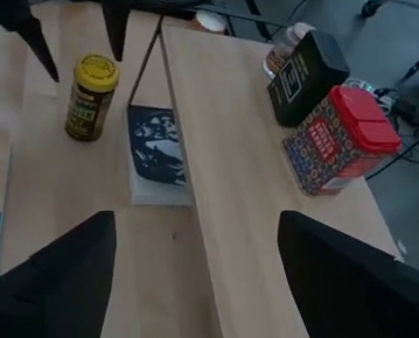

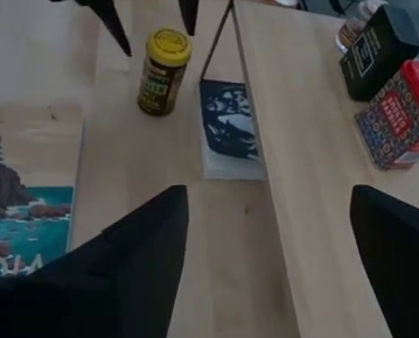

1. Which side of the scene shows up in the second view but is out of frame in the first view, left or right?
left
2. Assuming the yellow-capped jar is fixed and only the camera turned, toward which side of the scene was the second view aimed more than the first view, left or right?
left
